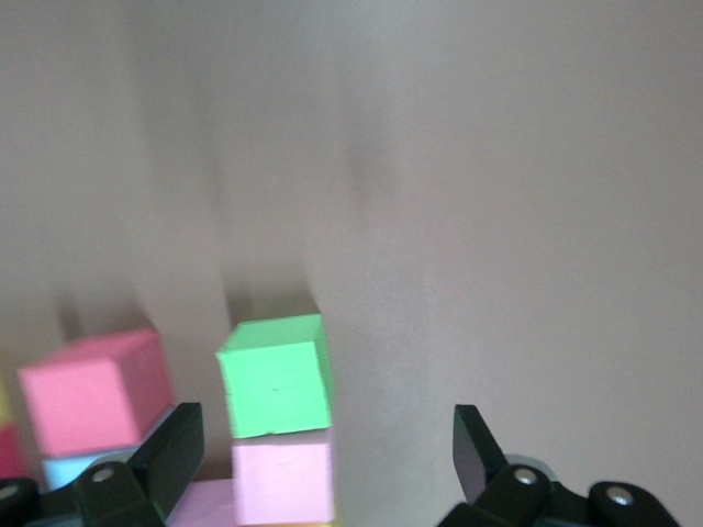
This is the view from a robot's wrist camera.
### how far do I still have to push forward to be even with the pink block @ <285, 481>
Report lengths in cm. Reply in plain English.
The axial distance from the jaws to the pink block @ <285, 481> is 9.5 cm.

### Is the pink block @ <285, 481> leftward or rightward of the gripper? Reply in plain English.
The pink block @ <285, 481> is positioned to the gripper's left.

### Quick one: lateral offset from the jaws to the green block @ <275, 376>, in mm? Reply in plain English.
For the fingers to line up with the green block @ <275, 376>, the hand should shift 38 mm left.

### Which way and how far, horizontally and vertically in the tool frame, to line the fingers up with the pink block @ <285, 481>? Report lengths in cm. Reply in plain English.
In the end effector's frame, pointing the fingers straight at the pink block @ <285, 481> calls for a shift of 3.4 cm left and 8.1 cm down.

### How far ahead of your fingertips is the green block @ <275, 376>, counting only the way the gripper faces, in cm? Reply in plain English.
Only counting the approach direction, the green block @ <275, 376> is forward of the fingertip plane by 9.1 cm.

